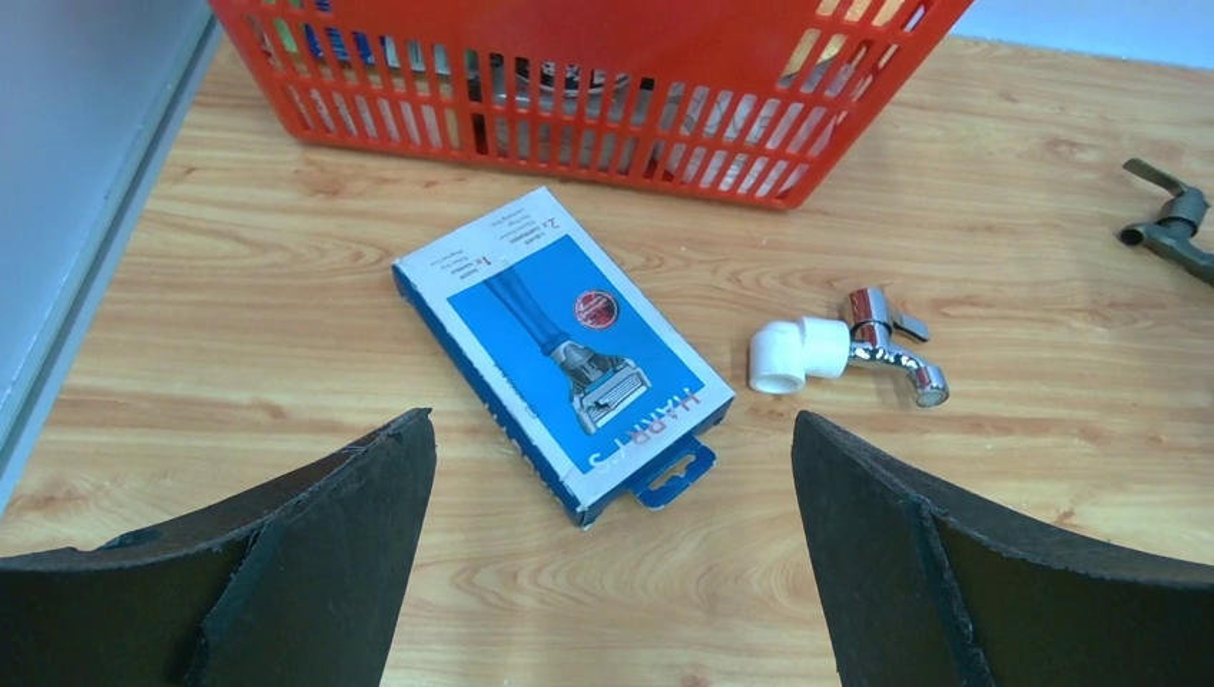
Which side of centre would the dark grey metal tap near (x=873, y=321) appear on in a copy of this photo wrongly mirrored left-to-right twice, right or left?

right

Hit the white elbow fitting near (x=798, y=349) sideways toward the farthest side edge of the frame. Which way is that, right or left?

left

